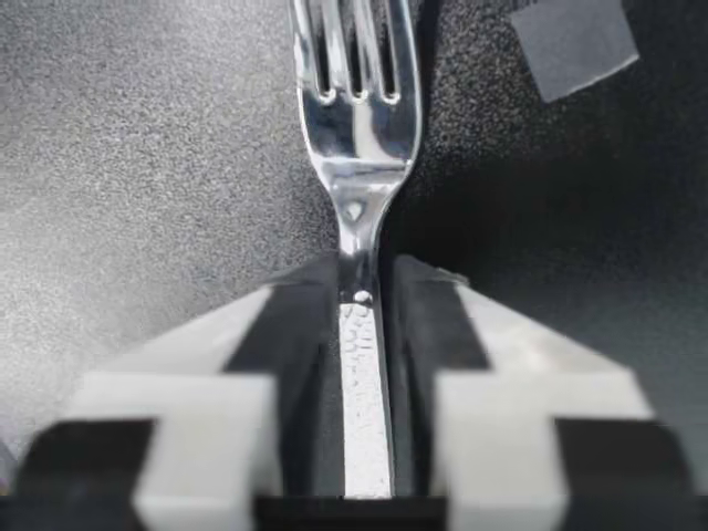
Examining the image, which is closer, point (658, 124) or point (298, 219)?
point (658, 124)

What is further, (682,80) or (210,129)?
(210,129)

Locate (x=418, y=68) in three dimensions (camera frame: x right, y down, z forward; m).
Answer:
(0.013, -0.040, 0.135)

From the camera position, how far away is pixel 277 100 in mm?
148

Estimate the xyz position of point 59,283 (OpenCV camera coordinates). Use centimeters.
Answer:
(-7.6, 0.2, 18.5)

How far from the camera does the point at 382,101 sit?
5.26 inches

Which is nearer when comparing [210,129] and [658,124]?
[658,124]

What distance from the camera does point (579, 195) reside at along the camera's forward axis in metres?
0.140

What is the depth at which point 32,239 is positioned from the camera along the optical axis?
0.181 m

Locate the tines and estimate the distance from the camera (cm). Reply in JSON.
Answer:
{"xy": [354, 66], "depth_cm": 13.5}

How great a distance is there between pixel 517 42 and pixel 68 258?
121 millimetres

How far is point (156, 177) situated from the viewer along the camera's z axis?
0.163m

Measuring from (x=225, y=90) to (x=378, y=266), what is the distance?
50mm

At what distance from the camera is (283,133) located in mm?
151

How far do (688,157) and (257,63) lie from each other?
0.284ft

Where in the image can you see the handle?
(360, 333)

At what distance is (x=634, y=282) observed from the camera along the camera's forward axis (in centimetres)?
14.5

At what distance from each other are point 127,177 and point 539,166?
0.093 m

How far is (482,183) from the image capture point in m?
0.144
